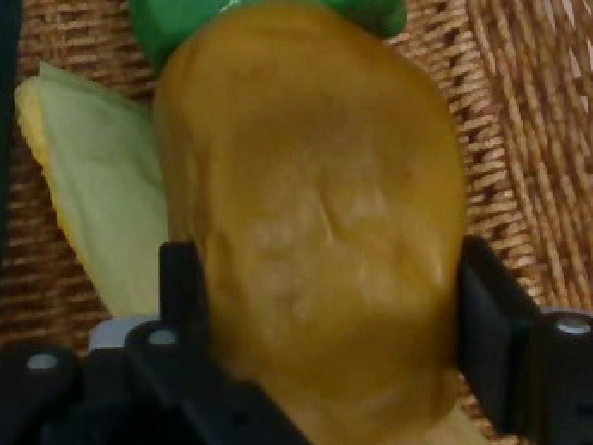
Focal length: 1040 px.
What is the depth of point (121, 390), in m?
0.143
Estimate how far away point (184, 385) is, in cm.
12.7
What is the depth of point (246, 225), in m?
0.172
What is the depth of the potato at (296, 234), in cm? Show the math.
True size ≈ 4.6 cm
Endpoints: (196, 244), (465, 218)
Size in the image = √((465 − 196)² + (244 − 218)²) = 270 px
Depth = focal length × true size / size in the image = 1040 × 4.6 / 270 = 17.7 cm
